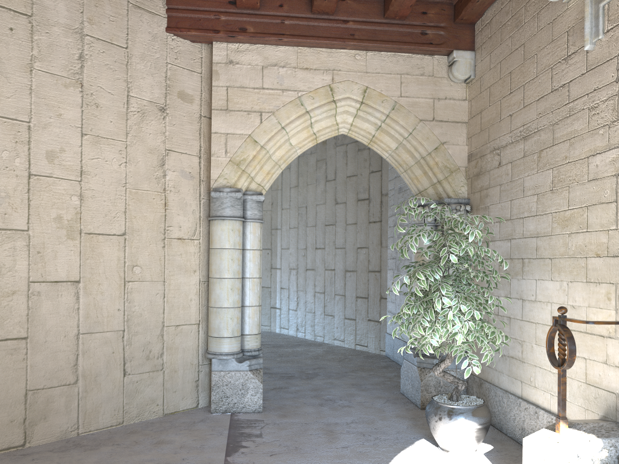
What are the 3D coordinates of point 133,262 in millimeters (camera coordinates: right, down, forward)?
(-1278, 41, 3898)

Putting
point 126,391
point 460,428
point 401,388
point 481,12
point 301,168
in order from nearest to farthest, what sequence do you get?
1. point 460,428
2. point 126,391
3. point 481,12
4. point 401,388
5. point 301,168

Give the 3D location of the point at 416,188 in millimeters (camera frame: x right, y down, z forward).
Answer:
(925, -596, 4641)

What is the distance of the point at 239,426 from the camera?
12.6ft

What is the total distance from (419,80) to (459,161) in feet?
2.46

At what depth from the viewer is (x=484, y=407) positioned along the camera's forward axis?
3.32m

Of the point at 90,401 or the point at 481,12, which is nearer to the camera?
the point at 90,401

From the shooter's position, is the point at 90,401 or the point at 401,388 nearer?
the point at 90,401

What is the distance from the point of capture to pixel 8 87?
3.27 meters

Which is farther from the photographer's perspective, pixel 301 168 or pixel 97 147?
pixel 301 168

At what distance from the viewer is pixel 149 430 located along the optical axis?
3.73m

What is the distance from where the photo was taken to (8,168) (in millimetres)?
3268

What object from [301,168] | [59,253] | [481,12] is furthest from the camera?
[301,168]

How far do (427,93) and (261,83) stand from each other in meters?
1.38

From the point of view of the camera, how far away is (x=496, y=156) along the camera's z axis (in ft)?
13.0

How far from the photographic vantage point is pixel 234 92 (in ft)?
14.0

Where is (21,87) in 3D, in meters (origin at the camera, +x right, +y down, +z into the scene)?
(-1.79, -1.05, 3.32)

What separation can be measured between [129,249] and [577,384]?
3.03 m

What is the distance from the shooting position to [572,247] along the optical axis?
9.95 feet

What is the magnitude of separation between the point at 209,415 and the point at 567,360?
265cm

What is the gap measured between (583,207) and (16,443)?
362cm

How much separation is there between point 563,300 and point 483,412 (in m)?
0.83

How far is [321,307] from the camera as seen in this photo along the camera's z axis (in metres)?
8.16
